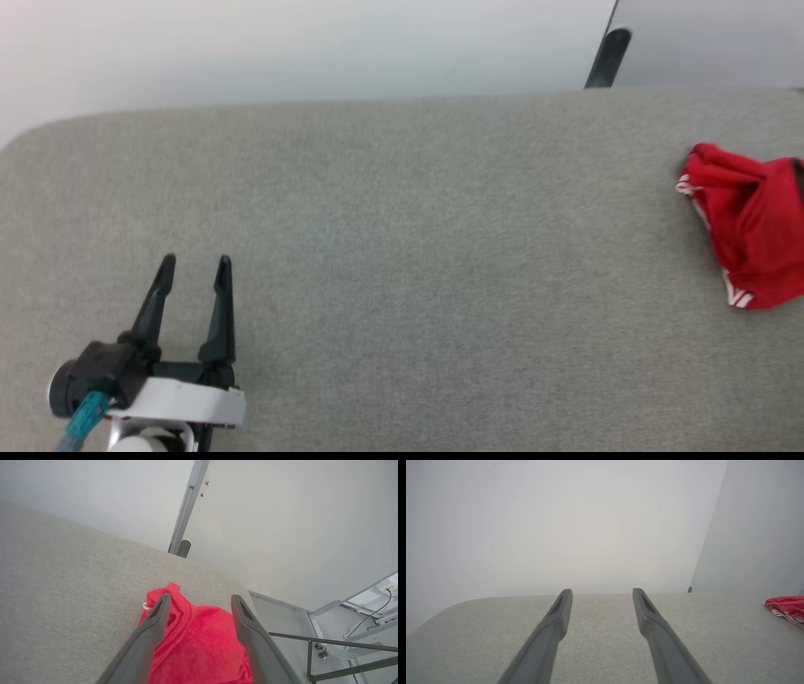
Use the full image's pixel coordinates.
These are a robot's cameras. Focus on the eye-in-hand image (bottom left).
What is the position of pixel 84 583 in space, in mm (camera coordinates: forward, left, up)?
(250, 187, -18)

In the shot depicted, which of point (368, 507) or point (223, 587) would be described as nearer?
point (223, 587)

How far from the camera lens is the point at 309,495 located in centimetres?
50.7

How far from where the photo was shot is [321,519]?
22.54 inches

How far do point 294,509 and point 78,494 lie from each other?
0.72m

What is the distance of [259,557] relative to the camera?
735 mm

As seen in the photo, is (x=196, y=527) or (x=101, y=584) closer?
(x=101, y=584)

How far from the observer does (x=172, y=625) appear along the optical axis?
0.667 ft

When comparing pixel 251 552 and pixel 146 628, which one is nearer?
pixel 146 628

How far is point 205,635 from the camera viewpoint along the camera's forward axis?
239 mm

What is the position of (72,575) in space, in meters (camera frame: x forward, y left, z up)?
(0.249, 0.208, -0.007)

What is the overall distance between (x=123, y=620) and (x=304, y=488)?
62.5 cm

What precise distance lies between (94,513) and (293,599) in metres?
1.08

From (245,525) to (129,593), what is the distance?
50.8 cm

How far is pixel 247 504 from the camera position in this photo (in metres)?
0.54

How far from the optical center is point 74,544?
0.30m

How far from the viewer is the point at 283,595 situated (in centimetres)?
94.6
